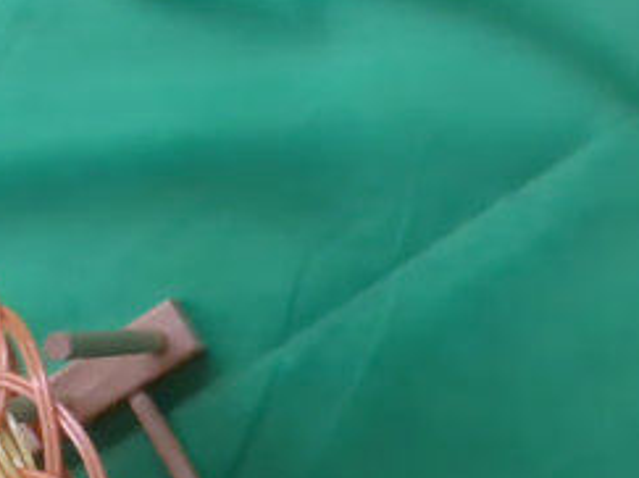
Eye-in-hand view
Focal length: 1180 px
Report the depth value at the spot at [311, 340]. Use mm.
424
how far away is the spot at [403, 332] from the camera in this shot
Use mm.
419
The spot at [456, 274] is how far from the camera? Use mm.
417
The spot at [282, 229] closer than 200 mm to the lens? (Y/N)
N
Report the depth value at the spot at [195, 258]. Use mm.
433
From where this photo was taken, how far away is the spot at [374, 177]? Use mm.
423
